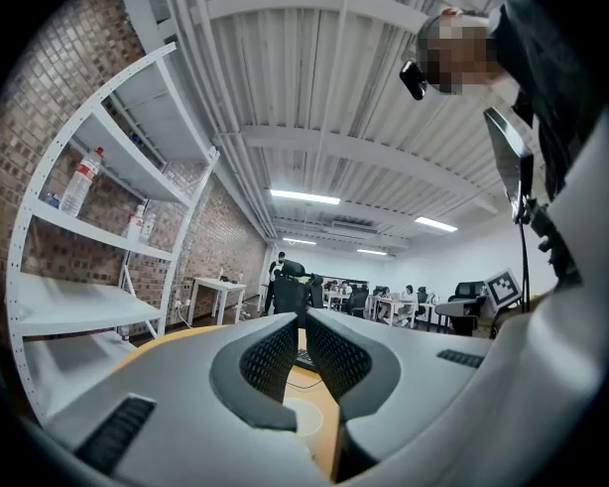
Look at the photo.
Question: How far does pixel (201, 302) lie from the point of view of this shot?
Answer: About 6.8 feet.

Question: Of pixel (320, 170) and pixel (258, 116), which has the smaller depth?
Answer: Pixel (258, 116).

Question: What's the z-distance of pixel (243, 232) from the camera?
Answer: About 11.2 feet.

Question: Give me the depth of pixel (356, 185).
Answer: About 8.9 feet.

